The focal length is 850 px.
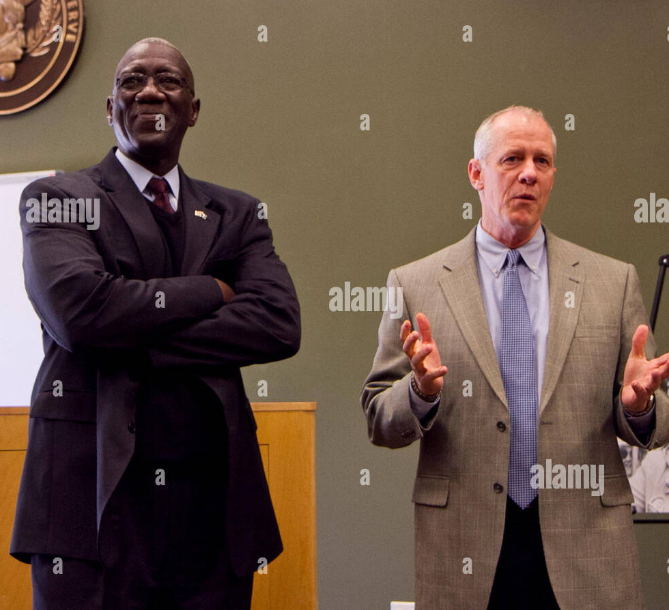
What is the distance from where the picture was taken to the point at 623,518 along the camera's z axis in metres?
1.95

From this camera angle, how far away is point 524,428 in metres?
1.98

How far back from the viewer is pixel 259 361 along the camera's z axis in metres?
2.05

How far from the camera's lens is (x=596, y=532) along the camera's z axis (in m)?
1.91

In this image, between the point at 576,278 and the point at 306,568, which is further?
the point at 306,568

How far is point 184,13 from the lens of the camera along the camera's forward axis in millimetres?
4206

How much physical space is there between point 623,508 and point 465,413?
0.43 metres

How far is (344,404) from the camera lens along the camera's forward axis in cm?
383

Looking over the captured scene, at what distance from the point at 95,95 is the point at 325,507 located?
231 cm

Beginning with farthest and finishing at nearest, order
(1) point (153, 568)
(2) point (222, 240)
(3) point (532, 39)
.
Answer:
(3) point (532, 39), (2) point (222, 240), (1) point (153, 568)

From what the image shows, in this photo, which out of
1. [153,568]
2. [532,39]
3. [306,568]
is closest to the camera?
[153,568]

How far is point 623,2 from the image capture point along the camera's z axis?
146 inches

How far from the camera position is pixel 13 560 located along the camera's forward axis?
269 cm

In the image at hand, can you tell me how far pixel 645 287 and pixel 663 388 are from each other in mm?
1234

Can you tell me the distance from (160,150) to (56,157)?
2465 mm

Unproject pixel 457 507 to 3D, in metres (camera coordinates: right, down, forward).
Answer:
(0.28, 0.47, 1.96)

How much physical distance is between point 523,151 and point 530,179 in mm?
85

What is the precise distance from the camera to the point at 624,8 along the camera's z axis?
3.71 metres

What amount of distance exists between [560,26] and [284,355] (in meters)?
2.43

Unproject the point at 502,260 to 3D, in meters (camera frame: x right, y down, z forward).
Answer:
(0.43, -0.11, 2.16)

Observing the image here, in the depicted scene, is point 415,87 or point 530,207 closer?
point 530,207

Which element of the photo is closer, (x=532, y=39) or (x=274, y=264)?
(x=274, y=264)

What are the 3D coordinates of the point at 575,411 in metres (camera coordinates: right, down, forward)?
(0.56, 0.25, 1.97)
